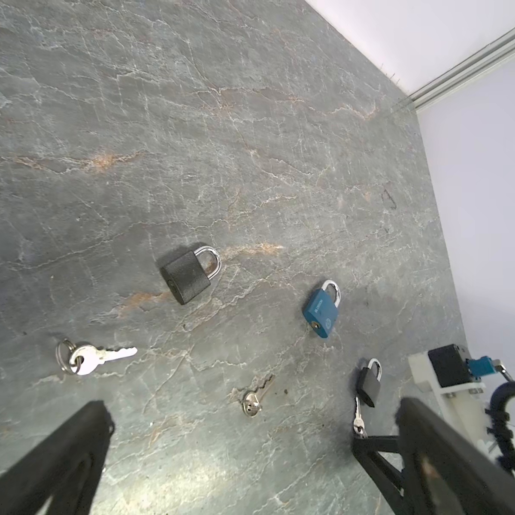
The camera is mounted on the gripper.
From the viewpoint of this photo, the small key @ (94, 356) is 19 centimetres away.
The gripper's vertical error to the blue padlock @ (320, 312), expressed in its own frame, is 10 centimetres down.
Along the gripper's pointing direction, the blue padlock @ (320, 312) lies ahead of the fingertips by 19 centimetres.
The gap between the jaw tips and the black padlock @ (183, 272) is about 14 centimetres.
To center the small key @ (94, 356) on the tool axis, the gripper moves 10 centimetres left and 5 centimetres down.
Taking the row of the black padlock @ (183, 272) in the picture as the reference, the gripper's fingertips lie below it.
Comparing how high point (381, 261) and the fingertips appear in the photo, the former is higher.
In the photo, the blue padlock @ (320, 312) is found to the right of the gripper.
